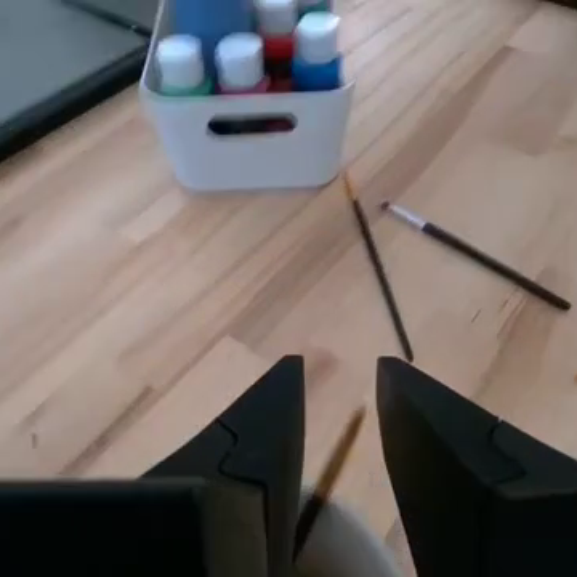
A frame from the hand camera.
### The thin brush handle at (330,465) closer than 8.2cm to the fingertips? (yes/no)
no

